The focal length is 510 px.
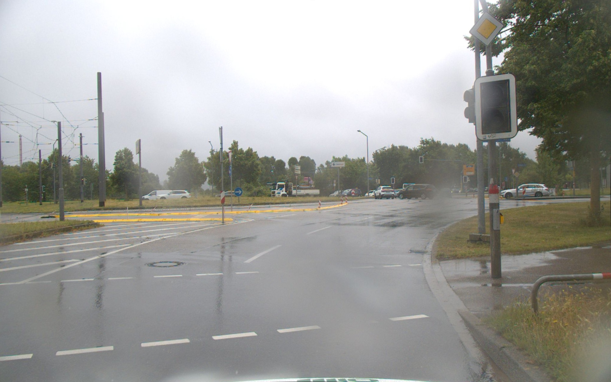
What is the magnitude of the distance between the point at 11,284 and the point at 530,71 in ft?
46.7

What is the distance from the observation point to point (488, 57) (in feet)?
27.8

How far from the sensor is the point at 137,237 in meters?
14.9

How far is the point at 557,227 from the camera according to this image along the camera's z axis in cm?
1715

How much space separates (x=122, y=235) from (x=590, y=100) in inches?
577

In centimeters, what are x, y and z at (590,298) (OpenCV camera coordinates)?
(300, 112, 550)

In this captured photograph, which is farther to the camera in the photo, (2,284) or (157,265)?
(157,265)

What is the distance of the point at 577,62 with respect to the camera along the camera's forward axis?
50.8ft

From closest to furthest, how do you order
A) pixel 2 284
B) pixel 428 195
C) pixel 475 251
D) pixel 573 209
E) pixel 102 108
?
1. pixel 2 284
2. pixel 475 251
3. pixel 573 209
4. pixel 102 108
5. pixel 428 195

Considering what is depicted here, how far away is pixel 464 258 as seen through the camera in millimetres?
10747

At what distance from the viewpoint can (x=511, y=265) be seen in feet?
31.3

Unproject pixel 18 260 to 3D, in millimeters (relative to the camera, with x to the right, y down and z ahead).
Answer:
(-5929, 1408, 10434)

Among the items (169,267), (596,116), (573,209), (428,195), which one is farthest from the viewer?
(428,195)

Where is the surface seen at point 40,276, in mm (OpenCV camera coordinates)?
(-4432, 1391, 8447)

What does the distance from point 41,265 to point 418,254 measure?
26.0 ft

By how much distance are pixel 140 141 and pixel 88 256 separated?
72.7 feet

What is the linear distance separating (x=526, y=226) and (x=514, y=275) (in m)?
9.86

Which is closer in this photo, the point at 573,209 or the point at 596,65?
the point at 596,65

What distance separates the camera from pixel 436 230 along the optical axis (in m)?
17.2

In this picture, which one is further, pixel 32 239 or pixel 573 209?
pixel 573 209

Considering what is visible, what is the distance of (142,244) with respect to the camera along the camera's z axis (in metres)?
13.1

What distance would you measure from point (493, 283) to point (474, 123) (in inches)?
98.9

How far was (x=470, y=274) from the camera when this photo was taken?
347 inches
